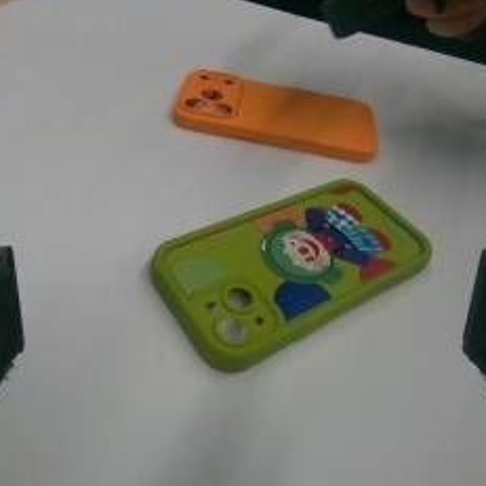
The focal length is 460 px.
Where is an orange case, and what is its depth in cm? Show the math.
Location: (276, 112)
Opposite edges: (177, 95), (377, 134)
Apparent size = sqrt((377 - 177)^2 + (134 - 95)^2) = 204 px
Actual size ≈ 15.3 cm
Distance from the camera = focal length * actual size / apparent size = 460 * 15.3 / 204 = 34.5 cm
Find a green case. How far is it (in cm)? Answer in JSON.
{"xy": [293, 270], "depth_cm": 23.7}
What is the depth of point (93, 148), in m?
0.308
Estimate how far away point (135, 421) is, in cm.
18.5
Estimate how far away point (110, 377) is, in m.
0.197
